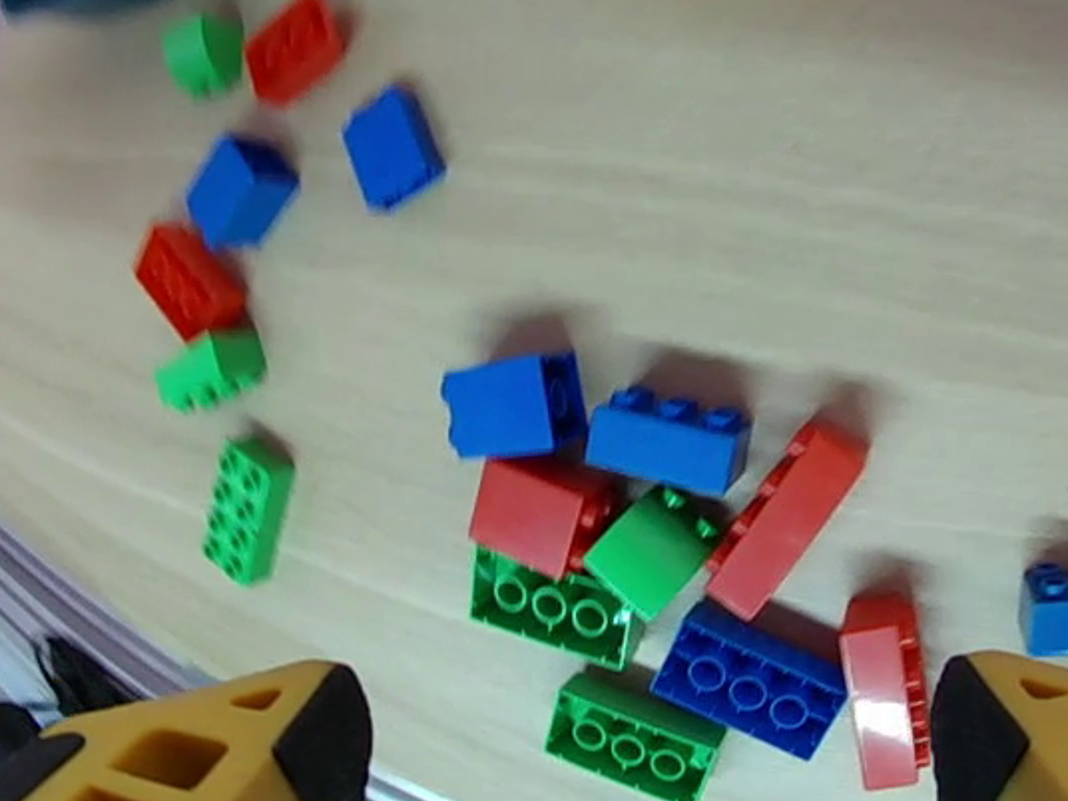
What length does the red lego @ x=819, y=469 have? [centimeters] 6.7 cm
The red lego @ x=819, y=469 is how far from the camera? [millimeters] 248 mm
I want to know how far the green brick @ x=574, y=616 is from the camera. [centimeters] 28.3 cm
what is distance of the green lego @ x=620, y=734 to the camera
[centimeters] 28.0 cm
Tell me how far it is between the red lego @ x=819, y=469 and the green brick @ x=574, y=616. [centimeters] 10.5 cm
